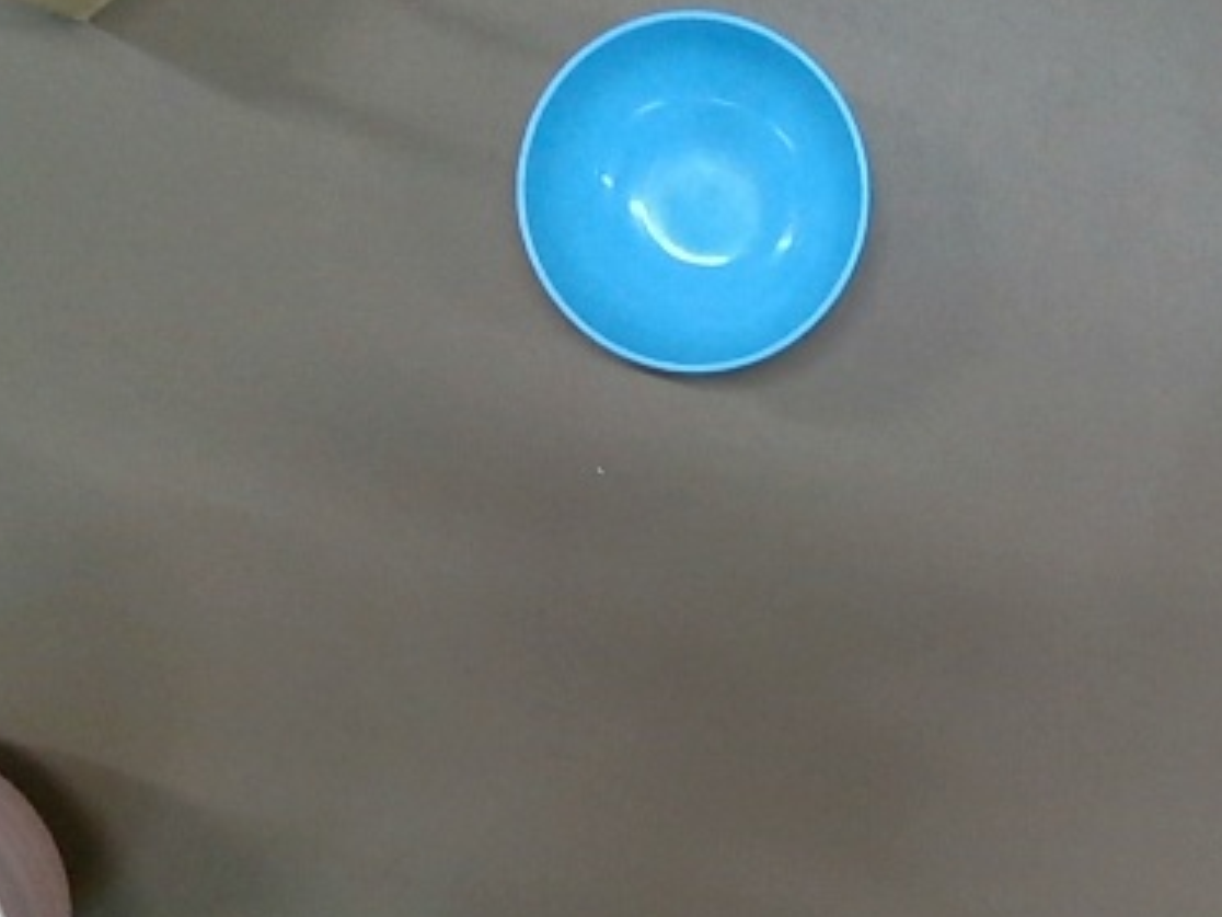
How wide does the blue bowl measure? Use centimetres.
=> 13.6 cm
